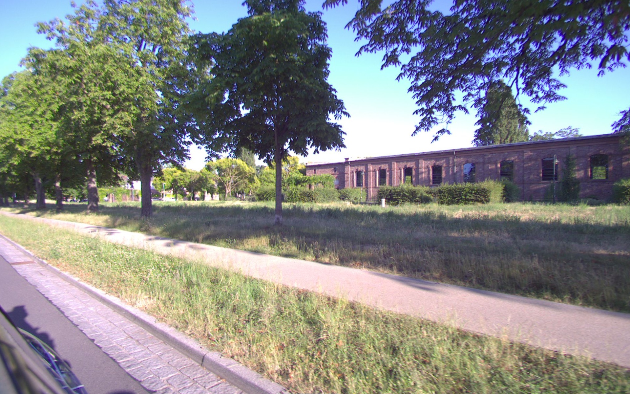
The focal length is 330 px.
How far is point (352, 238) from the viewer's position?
28.7ft

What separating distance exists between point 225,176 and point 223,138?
61294mm

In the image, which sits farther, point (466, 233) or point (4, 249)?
point (4, 249)

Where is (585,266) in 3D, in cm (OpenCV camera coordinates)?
(424, 106, 504)

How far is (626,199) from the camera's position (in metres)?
22.6

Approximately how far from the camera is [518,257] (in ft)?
18.9

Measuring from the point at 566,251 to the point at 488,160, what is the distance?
39.4 metres

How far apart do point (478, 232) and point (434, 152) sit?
38.5m

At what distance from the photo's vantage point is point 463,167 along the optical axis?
141 ft

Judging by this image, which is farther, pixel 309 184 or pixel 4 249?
pixel 309 184

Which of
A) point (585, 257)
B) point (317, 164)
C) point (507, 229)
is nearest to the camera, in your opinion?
point (585, 257)

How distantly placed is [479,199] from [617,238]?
21.1 metres

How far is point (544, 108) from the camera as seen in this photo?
9.99m

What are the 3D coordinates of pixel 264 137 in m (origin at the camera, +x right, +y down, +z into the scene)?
(-1.61, -2.01, 11.52)

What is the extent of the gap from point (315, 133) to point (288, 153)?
7.50 ft

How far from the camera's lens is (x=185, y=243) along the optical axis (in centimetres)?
1018

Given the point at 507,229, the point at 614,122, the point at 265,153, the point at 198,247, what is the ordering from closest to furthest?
the point at 198,247
the point at 507,229
the point at 265,153
the point at 614,122

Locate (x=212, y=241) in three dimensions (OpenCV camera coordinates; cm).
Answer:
(-301, 137, 1006)

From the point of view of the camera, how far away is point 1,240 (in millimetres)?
12743

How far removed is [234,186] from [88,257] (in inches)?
2429

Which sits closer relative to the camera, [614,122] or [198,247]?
[198,247]

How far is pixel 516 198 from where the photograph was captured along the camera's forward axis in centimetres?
3381

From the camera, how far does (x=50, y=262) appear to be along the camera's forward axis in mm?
7527
